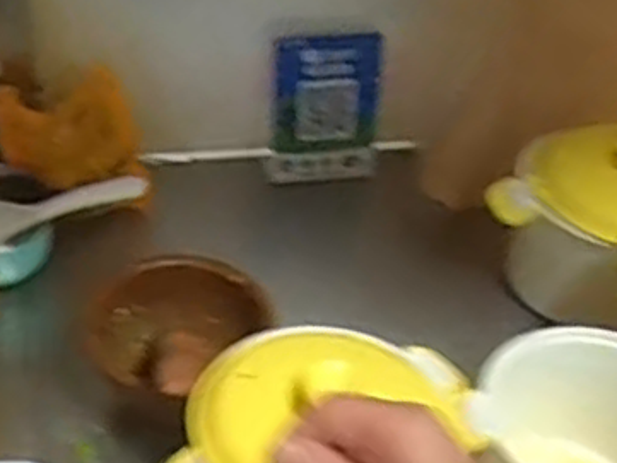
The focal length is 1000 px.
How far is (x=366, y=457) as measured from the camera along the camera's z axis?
45.4cm

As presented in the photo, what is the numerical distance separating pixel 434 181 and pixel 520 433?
1.403 feet

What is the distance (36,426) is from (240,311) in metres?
0.196

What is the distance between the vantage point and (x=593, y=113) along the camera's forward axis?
1241 mm

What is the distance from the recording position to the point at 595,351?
76.7cm

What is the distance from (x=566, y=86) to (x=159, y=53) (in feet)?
1.493

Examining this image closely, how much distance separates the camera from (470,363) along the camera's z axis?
1.076 metres

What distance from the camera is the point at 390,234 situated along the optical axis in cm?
107.3

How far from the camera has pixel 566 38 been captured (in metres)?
1.096

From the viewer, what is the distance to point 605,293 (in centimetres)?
90.2

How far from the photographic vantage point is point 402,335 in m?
1.095

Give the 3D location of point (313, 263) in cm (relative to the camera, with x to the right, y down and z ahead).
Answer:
(0.4, 3.7, 109.8)

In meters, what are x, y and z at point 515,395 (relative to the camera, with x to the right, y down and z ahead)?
(0.162, 0.132, 0.804)

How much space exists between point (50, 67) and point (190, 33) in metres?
0.182

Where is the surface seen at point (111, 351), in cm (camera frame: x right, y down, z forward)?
(-15.4, 9.4, 76.7)

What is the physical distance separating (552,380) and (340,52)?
42.0 centimetres

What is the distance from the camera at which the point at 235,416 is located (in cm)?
63.4
